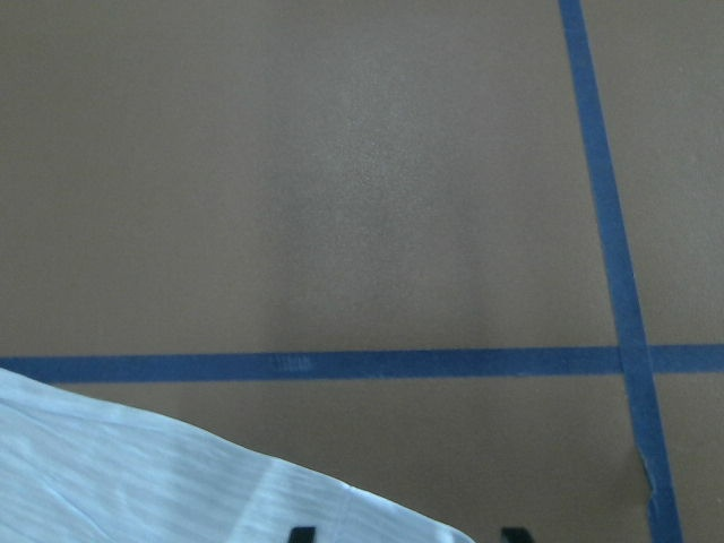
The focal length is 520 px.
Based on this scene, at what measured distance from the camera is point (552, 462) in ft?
0.577

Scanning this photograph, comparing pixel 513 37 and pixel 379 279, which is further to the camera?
pixel 513 37

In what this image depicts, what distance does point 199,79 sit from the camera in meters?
0.234

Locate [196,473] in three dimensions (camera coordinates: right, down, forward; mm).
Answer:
(-57, 69, 177)

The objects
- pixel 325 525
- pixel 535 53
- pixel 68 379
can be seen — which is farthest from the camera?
pixel 535 53

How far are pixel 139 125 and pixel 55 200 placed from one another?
0.154ft

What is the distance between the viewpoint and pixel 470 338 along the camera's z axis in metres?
0.191

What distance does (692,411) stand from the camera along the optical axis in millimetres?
180

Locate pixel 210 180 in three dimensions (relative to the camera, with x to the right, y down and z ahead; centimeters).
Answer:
(-6.3, -3.7, 21.6)

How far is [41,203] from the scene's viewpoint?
8.47 inches

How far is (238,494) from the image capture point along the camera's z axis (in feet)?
0.572

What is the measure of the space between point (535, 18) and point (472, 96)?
0.174 feet

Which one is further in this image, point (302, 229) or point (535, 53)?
point (535, 53)

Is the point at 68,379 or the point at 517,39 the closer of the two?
the point at 68,379

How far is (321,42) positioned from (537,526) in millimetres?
213

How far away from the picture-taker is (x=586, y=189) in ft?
0.687

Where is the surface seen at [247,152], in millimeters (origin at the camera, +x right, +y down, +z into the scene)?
(-49, -50, 220)

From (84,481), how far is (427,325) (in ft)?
0.426

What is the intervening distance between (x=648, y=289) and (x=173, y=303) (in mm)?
179

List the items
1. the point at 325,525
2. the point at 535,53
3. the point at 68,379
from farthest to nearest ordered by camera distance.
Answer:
1. the point at 535,53
2. the point at 68,379
3. the point at 325,525

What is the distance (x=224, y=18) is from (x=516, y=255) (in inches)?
6.81

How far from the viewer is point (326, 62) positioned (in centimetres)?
23.5

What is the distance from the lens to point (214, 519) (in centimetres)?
17.2
